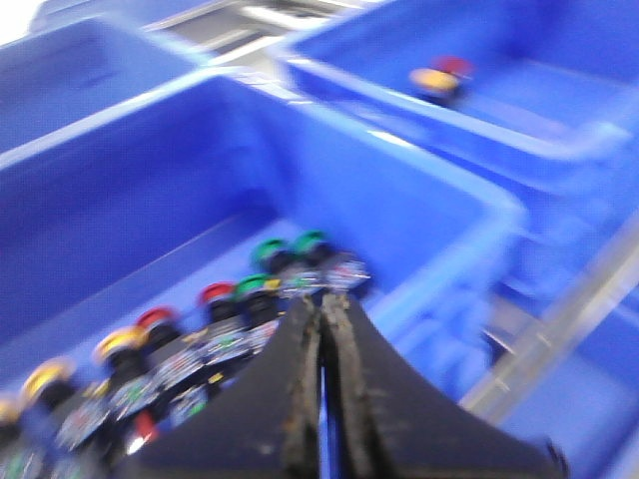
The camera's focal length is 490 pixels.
Operator: What's the depth of the spot at pixel <262, 419> in this frame?
Robot: ~6.4 centimeters.
Operator: How far is the spot at pixel <461, 305> from me, looking through this camera?
Robot: ~28.2 centimeters.
Operator: Which is the more faraway one, the spot at pixel <505, 159> or the spot at pixel <191, 355>?
Robot: The spot at pixel <191, 355>.
Operator: Work out how far the spot at pixel <64, 163> is from the camera's viewpoint.
Robot: ~40.1 centimeters.
Operator: Check: the spot at pixel <319, 201> nearer than 100 centimeters to camera? Return a boolean.
Robot: True
